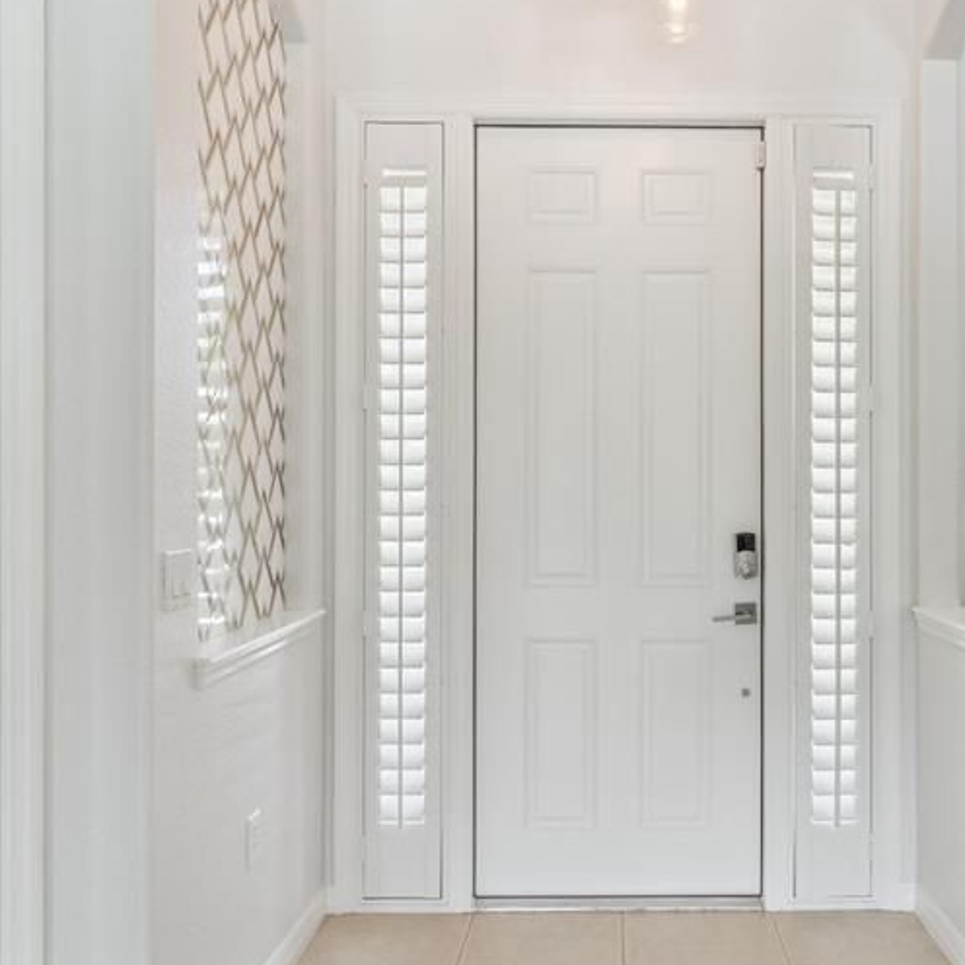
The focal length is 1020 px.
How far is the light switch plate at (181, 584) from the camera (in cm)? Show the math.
Endpoints: (178, 549), (178, 609)
Actual size ≈ 11.5 cm
Size in the image = 609 - 549 = 60 px
Distance from the camera = focal length × actual size / size in the image = 1020 × 11.5 / 60 = 195.5 cm
